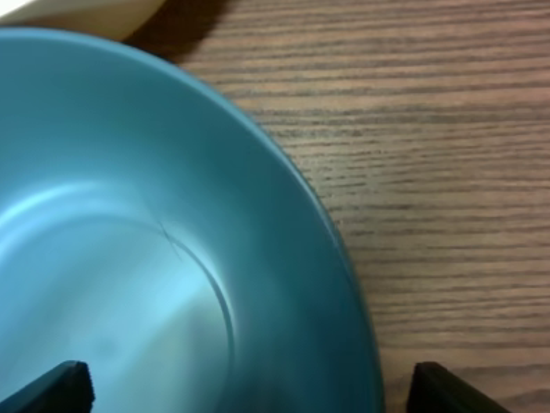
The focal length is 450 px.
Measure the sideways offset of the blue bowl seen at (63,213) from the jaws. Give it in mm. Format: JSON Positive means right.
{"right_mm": -66}
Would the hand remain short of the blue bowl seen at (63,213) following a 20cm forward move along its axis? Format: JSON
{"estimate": false}
